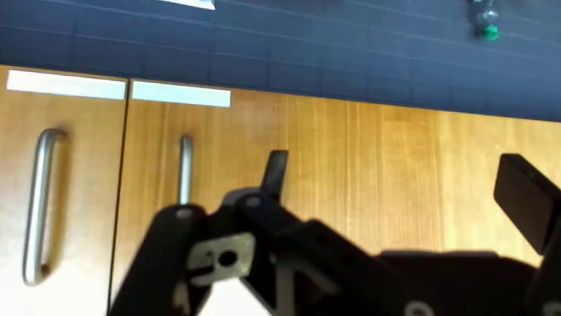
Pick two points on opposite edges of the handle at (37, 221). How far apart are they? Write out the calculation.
True span ≈ 10.1 cm
Edges: (28, 285), (52, 129)
Apparent span = √((52 − 28)² + (285 − 129)²) = 158 px
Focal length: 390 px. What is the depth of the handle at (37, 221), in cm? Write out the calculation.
Distance from the camera = focal length × true span / apparent span = 390 × 10.1 / 158 = 24.9 cm
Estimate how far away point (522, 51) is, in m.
0.888
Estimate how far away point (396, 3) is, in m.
0.786
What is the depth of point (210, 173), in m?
0.317
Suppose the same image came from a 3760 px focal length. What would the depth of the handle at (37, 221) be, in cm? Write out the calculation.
Distance from the camera = focal length × true span / apparent span = 3760 × 10.1 / 158 = 240.4 cm
